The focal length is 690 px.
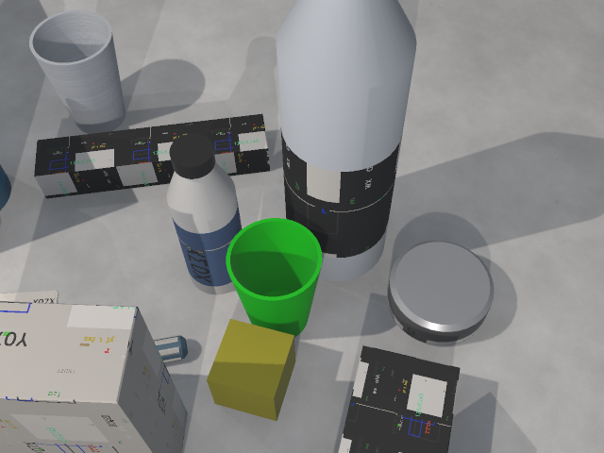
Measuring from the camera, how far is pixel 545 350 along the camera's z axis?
0.56 m

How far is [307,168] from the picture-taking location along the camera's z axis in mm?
481

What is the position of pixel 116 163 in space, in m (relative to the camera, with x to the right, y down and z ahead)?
(-0.169, -0.057, 0.630)

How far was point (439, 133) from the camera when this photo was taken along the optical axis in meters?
0.69

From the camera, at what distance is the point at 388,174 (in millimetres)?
499

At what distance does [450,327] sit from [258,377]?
0.512ft

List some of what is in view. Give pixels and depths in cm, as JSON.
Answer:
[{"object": "bottle", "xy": [203, 211], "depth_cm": 49.6}, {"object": "block", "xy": [252, 369], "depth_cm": 50.3}, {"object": "cup", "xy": [86, 77], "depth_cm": 62.4}, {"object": "can", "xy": [440, 293], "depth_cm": 55.3}]

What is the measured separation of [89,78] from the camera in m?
0.63

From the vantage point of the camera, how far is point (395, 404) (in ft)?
1.61

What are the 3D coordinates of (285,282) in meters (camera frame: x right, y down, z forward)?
(-0.014, 0.047, 0.583)

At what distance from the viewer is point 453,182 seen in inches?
25.90

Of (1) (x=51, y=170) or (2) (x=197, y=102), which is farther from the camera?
(2) (x=197, y=102)

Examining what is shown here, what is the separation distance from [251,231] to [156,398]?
0.15 m

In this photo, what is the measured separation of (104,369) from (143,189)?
0.32 metres

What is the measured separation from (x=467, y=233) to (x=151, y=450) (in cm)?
34.1

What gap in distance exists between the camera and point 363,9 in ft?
1.26

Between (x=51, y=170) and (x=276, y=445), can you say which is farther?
(x=51, y=170)

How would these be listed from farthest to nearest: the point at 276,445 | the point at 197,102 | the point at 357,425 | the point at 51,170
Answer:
1. the point at 197,102
2. the point at 51,170
3. the point at 276,445
4. the point at 357,425
